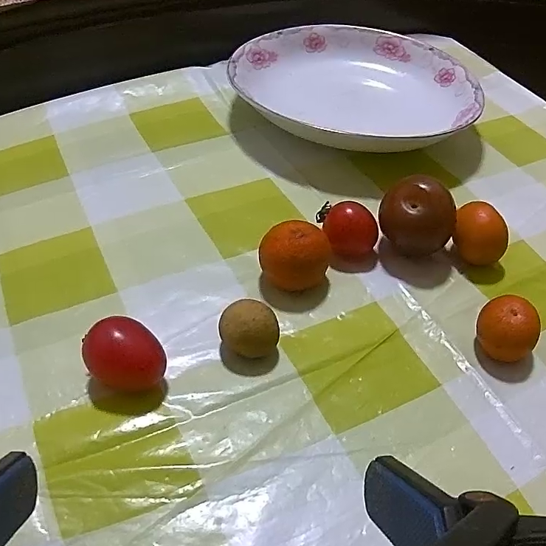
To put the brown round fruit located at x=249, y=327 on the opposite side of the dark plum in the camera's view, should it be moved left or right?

Right

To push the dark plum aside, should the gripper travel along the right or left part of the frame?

Right

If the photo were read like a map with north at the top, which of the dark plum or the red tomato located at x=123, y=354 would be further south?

The red tomato

